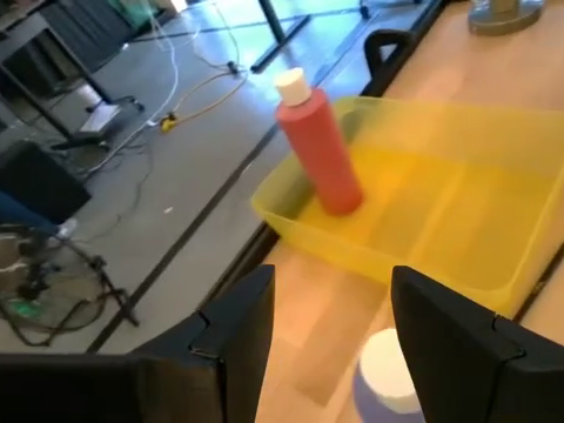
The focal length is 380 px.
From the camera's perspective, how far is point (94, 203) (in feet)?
8.25

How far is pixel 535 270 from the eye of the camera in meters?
0.30

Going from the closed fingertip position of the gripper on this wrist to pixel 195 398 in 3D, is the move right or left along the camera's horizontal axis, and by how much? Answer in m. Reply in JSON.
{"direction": "left", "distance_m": 0.026}

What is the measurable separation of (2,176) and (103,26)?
3.05m

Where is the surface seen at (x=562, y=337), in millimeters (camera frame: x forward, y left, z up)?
(261, -201, -91)

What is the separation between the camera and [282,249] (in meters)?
0.43

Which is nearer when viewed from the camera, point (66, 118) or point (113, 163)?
point (113, 163)

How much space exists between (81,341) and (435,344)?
6.414 ft

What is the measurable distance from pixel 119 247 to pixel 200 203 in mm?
502

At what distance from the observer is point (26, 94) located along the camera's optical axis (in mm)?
2694

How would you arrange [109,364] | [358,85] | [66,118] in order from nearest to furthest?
[109,364]
[358,85]
[66,118]

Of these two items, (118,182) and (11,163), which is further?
(118,182)

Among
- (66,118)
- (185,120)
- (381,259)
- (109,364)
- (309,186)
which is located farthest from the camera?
(66,118)

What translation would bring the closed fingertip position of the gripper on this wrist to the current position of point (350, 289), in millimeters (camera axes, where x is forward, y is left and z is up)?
(249, -51, -54)

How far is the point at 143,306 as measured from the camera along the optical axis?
5.593 feet

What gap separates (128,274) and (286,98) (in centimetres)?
178.4

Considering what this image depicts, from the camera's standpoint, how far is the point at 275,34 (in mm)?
2981

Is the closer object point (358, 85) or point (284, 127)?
point (284, 127)

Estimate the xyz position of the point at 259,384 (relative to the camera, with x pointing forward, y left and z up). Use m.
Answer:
(0.085, 0.005, -0.039)

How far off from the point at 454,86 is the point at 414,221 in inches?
9.04

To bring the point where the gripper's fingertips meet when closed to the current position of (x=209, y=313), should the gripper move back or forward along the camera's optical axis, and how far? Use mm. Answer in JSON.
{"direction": "back", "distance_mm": 34}

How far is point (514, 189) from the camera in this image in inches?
13.97

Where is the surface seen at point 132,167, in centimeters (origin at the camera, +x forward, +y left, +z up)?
(264.0, 102.1, 30.0)

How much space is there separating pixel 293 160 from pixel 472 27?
0.37m

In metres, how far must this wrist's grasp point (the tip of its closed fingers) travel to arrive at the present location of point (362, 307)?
0.25

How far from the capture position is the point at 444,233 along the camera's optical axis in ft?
1.17

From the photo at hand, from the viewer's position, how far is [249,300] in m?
0.08
